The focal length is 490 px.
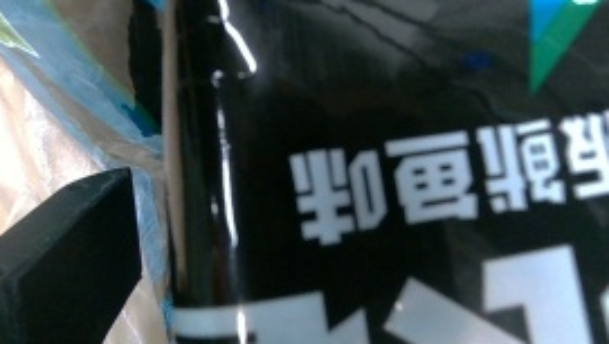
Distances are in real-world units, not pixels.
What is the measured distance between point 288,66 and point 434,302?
20 millimetres

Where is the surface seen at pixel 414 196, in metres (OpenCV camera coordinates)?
(0.008, 0.002, 0.035)

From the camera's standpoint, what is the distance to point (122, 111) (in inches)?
2.89

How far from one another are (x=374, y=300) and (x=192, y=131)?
0.02 meters

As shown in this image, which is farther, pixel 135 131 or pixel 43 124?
pixel 43 124

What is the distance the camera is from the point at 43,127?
0.13 meters

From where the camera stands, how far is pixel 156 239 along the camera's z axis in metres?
0.10

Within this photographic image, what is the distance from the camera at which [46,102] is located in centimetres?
9.3

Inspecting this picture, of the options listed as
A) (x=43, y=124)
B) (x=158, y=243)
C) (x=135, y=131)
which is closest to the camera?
(x=135, y=131)

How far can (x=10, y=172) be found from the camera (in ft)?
0.41

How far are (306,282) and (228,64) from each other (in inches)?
0.63

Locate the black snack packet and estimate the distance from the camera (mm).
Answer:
[443, 225], 35 mm

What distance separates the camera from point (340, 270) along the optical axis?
0.03 m

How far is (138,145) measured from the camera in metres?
0.08

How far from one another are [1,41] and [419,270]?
8.3 centimetres

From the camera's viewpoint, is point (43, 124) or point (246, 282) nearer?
point (246, 282)

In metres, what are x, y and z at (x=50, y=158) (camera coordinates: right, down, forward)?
(-0.066, -0.004, 0.127)

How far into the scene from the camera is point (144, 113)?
0.07 metres
